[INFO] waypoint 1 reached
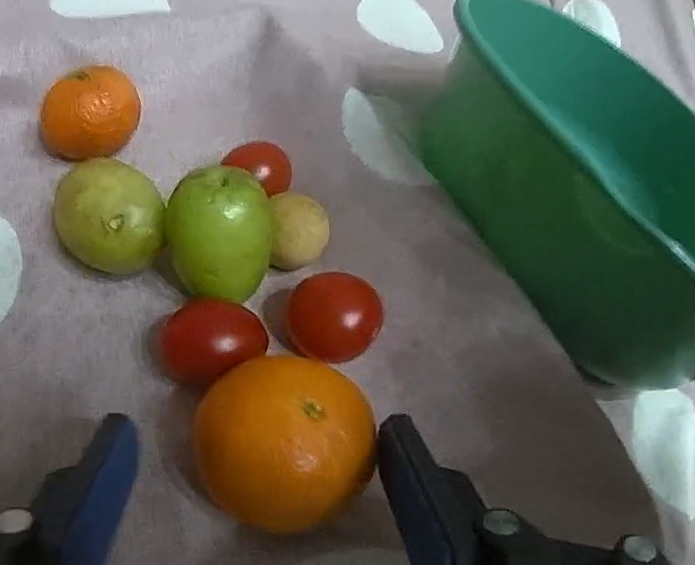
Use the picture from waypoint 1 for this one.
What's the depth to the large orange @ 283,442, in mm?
It's roughly 102 millimetres from the lens.
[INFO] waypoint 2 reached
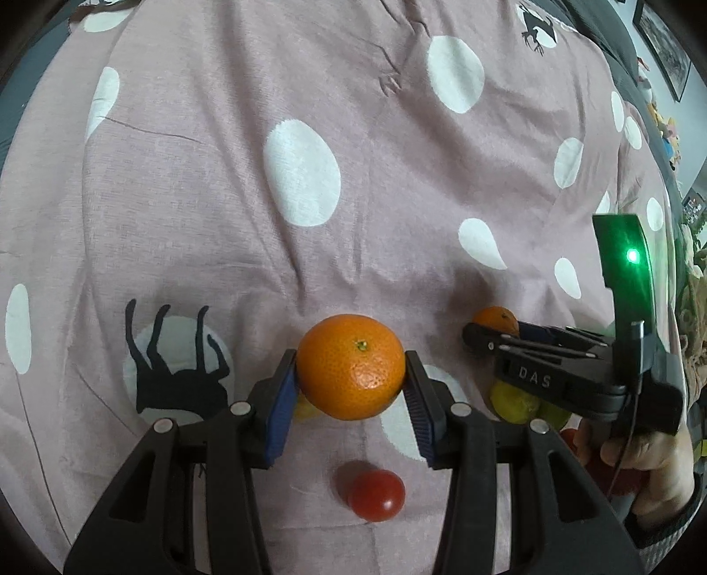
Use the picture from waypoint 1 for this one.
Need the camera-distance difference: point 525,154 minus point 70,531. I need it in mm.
Approximately 73 millimetres.
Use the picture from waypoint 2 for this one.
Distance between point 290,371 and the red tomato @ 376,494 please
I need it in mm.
Around 81 millimetres, point to point.
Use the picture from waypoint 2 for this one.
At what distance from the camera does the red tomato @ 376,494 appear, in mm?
Estimated at 108 millimetres.
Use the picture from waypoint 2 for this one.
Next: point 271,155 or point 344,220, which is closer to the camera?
Pretty sure it's point 271,155.
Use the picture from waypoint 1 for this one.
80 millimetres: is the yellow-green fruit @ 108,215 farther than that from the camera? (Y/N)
Y
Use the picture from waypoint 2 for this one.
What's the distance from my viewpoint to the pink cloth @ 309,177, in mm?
About 163 millimetres from the camera.
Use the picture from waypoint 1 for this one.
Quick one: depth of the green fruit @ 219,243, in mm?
Close to 138 millimetres.
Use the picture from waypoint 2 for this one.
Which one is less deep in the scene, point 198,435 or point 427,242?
Point 198,435 is nearer.
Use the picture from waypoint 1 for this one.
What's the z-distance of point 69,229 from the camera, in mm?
Depth: 138 millimetres.
